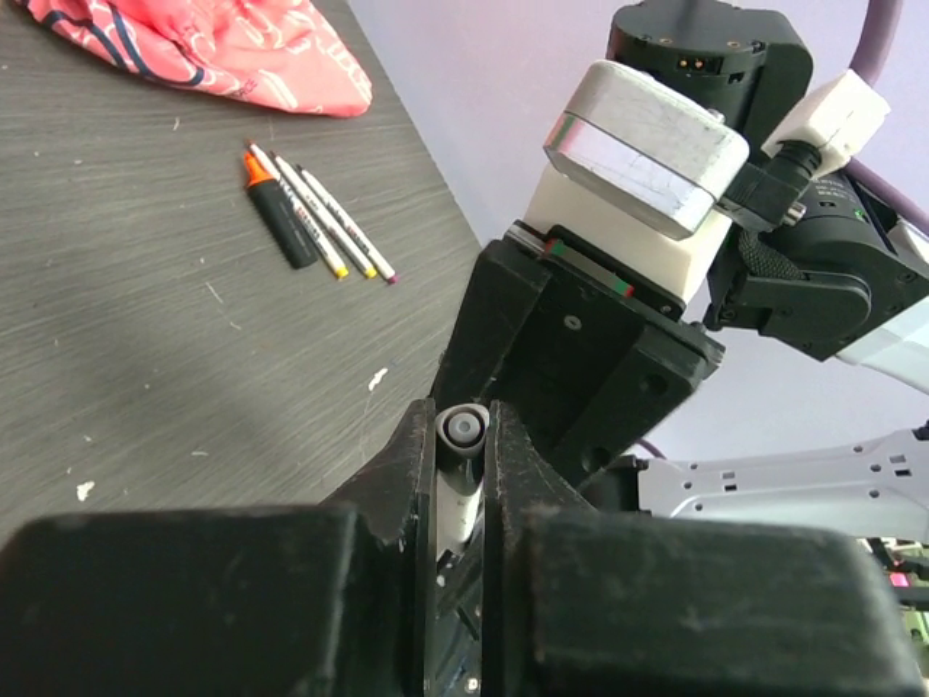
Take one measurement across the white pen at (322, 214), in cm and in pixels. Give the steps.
True size ~ 13.5 cm
Endpoints: (271, 152), (373, 277)
Size in pixels = sqrt((373 - 271)**2 + (277 - 152)**2) = 161 px
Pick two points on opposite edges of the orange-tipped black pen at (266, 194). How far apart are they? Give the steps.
True size ~ 9.8 cm
Endpoints: (244, 157), (308, 264)
Size in pixels = sqrt((308 - 244)**2 + (264 - 157)**2) = 125 px
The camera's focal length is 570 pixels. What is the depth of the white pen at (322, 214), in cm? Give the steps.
Depth = focal length * true size / size in pixels = 570 * 13.5 / 161 = 47.8 cm
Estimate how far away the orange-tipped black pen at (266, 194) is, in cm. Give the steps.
Depth = focal length * true size / size in pixels = 570 * 9.8 / 125 = 44.7 cm
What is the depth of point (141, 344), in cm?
34.2
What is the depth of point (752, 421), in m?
0.709
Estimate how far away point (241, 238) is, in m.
0.428
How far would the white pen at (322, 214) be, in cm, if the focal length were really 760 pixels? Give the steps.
Depth = focal length * true size / size in pixels = 760 * 13.5 / 161 = 63.7 cm
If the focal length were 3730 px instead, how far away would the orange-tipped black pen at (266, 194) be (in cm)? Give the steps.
Depth = focal length * true size / size in pixels = 3730 * 9.8 / 125 = 292.4 cm
